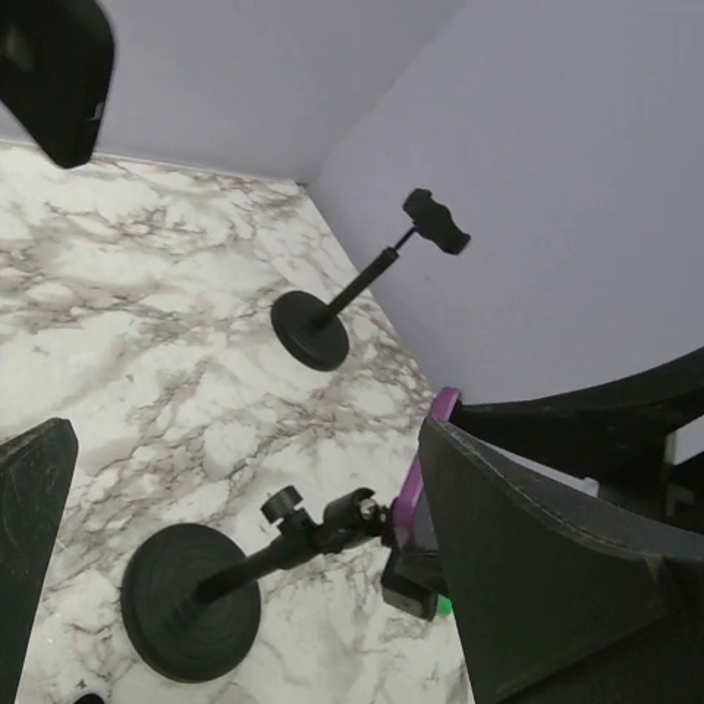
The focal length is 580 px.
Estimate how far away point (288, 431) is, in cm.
59.6
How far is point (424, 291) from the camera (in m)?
0.843
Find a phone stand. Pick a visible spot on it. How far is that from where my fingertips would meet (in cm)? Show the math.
Where the fingertips would meet: pixel (247, 432), depth ≈ 14.9 cm
Phone stand: pixel (308, 329), depth ≈ 69.3 cm
Ahead = object depth − fingertip depth = 69.3 − 14.9 = 54.4 cm
Right of the fingertips ≈ 4.9 cm
Down from the fingertips ≈ -5.5 cm
Straight-line distance = √(ahead² + right² + down²) = √(54.4² + 4.9² + (-5.5)²) = 54.9 cm
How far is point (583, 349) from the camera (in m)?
0.707
